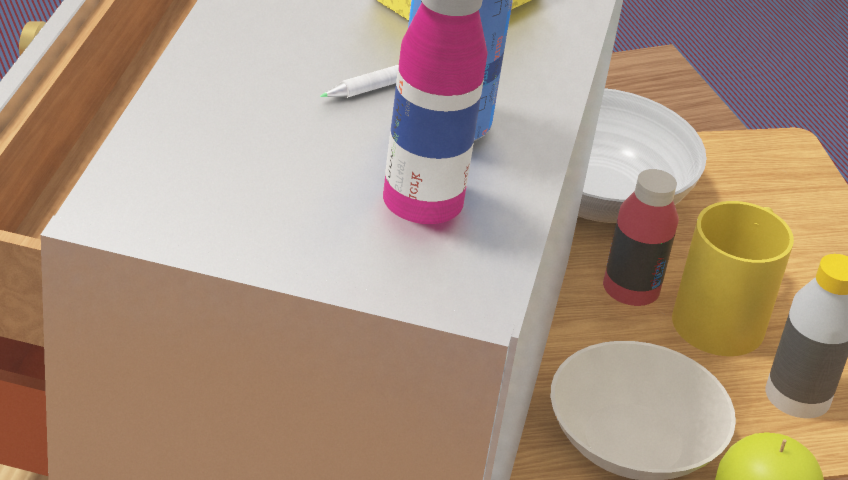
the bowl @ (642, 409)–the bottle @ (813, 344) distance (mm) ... 131
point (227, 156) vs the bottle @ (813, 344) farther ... bottle @ (813, 344)
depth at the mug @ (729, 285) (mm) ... 1309
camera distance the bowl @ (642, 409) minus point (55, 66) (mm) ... 242
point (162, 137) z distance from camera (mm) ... 949
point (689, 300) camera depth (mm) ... 1342
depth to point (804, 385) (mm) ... 1288
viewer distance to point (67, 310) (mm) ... 902
